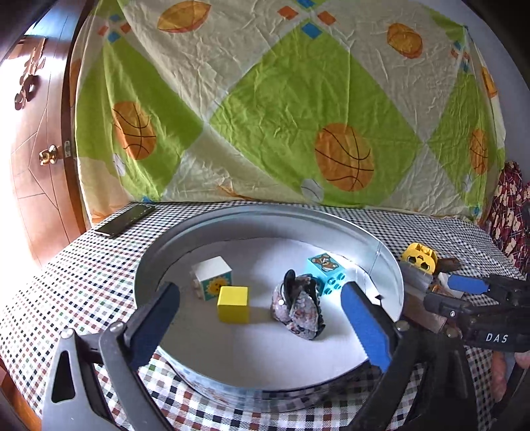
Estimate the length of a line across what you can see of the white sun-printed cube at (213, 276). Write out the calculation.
Real size: about 4.3 cm
Edges: (193, 284), (231, 271)
Size in pixels = sqrt((231 - 193)^2 + (284 - 271)^2) = 40 px
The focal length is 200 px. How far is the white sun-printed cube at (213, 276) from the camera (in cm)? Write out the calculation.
Distance = focal length * real size / size in pixels = 200 * 4.3 / 40 = 21.5 cm
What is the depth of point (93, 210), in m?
0.467
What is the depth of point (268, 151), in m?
0.428
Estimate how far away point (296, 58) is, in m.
0.315
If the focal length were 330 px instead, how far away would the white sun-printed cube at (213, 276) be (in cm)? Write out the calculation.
Distance = focal length * real size / size in pixels = 330 * 4.3 / 40 = 35.5 cm
